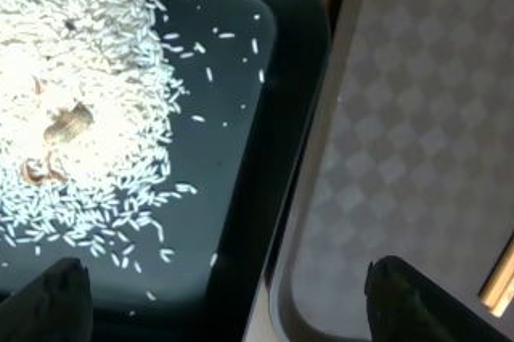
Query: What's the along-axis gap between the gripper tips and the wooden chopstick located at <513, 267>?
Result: ~13.9 centimetres
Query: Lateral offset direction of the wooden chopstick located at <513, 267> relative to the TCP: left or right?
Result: right
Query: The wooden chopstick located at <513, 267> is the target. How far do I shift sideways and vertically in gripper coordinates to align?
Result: 15.4 centimetres to the right and 13.0 centimetres down
